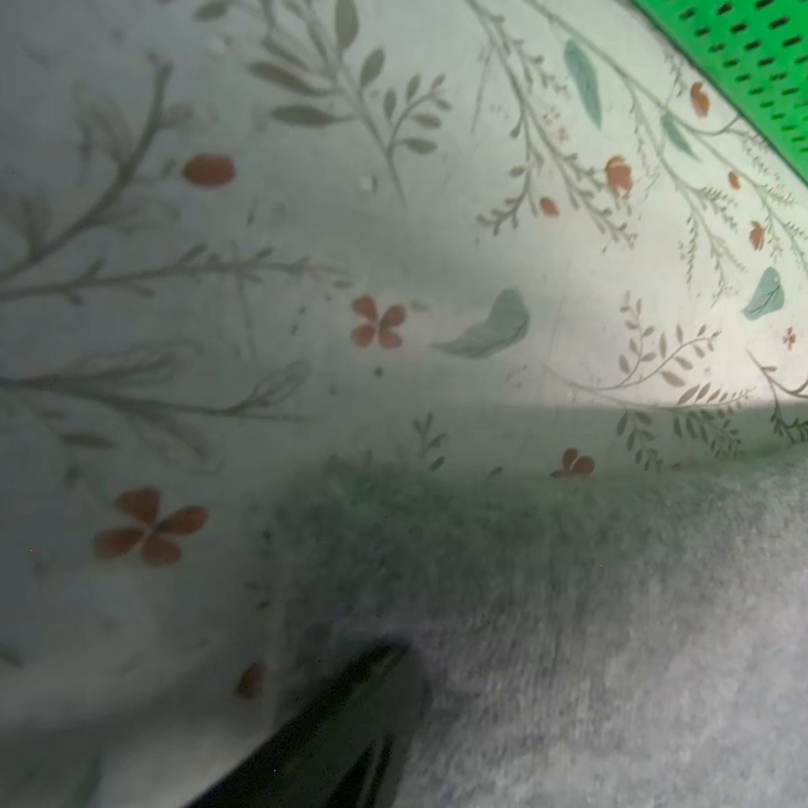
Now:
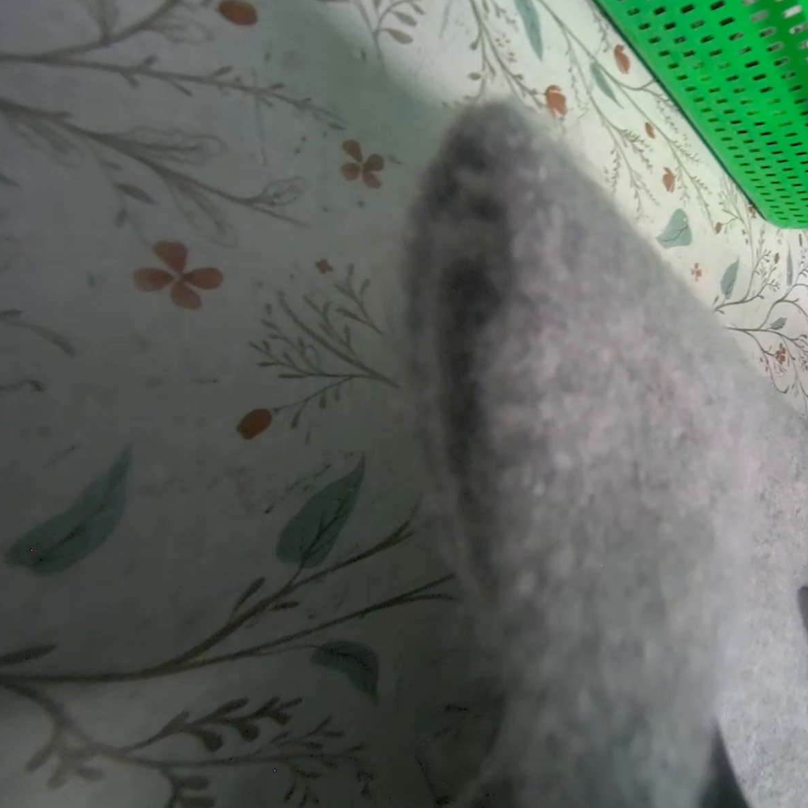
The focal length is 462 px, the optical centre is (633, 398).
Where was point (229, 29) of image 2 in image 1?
[198, 197]
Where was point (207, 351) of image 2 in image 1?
[193, 610]
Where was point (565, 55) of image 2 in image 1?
[629, 113]
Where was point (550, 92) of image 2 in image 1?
[611, 166]
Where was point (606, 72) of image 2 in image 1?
[681, 121]
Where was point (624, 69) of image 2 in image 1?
[703, 112]
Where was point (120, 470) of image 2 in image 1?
[90, 784]
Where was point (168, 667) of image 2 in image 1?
out of view
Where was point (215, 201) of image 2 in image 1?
[192, 422]
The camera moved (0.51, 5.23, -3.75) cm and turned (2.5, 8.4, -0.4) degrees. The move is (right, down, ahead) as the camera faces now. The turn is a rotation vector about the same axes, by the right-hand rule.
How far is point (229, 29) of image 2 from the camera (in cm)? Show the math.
Same point in image 1: (198, 197)
Lens distortion: small, but non-square pixels can throw off triangulation
Depth by eye ~ 11.4 cm
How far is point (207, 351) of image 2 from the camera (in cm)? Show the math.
Same point in image 1: (193, 610)
Lens distortion: small, but non-square pixels can throw off triangulation
Depth by eye ~ 11.2 cm
